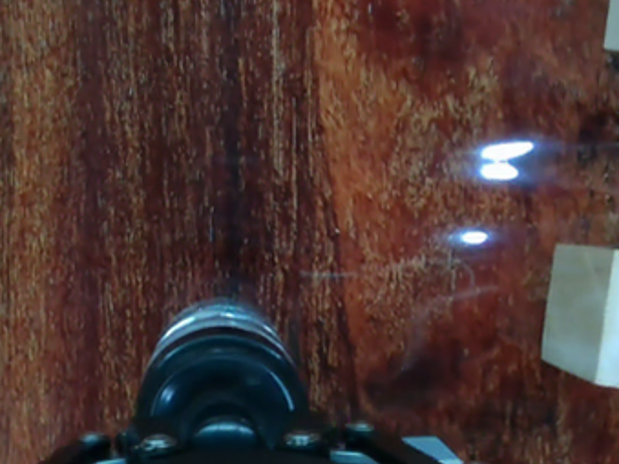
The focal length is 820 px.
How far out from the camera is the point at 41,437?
1.288ft

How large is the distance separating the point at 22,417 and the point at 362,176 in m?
0.203

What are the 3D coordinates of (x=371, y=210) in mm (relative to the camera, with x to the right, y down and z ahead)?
(30, -10, 409)

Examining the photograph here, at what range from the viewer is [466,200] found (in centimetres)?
41.4

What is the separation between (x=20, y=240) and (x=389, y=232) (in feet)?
0.590

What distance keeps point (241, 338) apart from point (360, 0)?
20.1 cm

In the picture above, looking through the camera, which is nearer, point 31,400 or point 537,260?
point 31,400

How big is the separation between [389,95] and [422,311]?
0.107 metres

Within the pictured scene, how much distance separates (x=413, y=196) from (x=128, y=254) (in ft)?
0.468

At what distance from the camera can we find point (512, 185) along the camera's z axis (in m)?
0.417

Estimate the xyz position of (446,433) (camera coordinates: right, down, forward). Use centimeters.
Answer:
(6.7, 9.9, 41.8)

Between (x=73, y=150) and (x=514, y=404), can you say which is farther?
(x=514, y=404)

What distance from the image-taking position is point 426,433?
0.416m

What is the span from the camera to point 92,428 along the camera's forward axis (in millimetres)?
395

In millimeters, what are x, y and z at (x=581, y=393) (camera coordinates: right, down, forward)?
(134, 80, 425)

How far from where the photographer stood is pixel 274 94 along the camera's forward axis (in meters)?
0.402

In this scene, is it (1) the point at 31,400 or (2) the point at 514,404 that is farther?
(2) the point at 514,404

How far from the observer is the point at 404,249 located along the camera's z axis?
1.350 feet

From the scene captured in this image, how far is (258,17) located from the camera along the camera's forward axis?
39.9 cm

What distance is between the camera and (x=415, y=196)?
1.349ft

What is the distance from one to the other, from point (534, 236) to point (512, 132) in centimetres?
5.2
